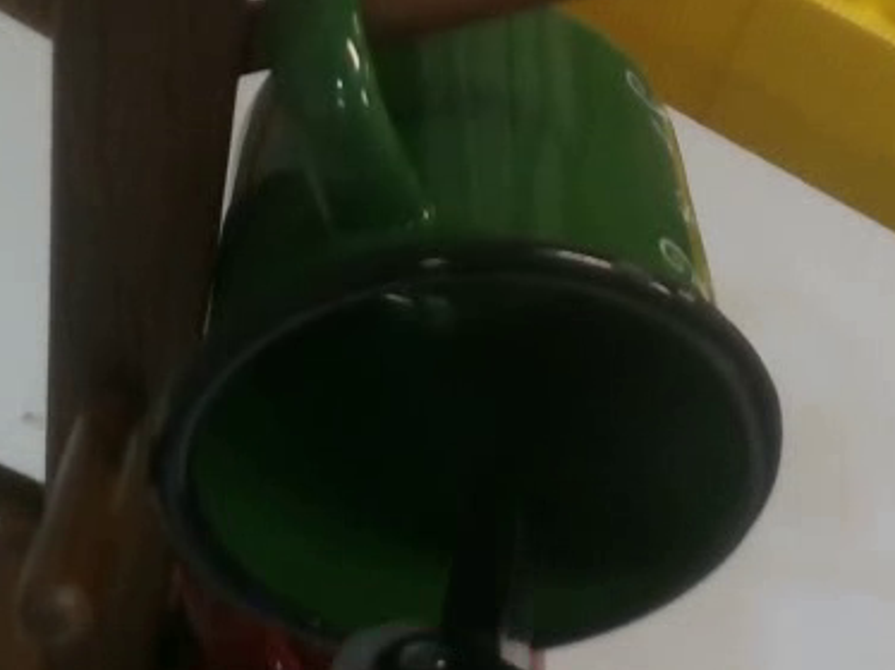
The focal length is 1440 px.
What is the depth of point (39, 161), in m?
0.494
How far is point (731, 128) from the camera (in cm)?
93.9
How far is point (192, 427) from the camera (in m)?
0.188
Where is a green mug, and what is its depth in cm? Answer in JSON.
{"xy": [336, 384], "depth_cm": 22.9}
